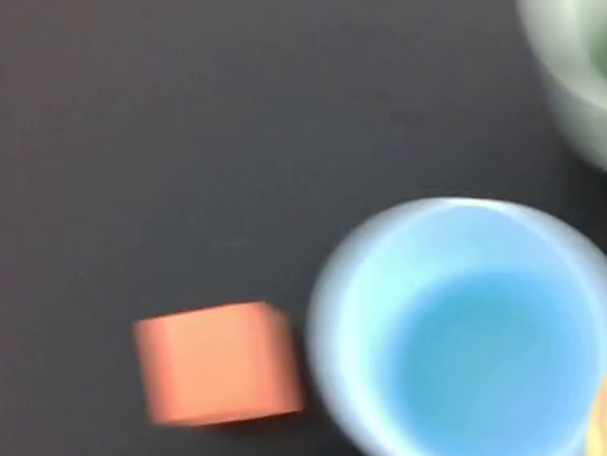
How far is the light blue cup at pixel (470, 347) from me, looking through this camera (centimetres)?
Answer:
33.3 cm.
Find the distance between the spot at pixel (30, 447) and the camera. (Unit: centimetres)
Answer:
36.6 cm.
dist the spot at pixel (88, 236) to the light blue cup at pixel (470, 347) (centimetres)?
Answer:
16.0 cm.
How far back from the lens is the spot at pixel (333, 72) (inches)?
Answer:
15.0 in.
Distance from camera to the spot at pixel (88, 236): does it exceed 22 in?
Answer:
Nope.
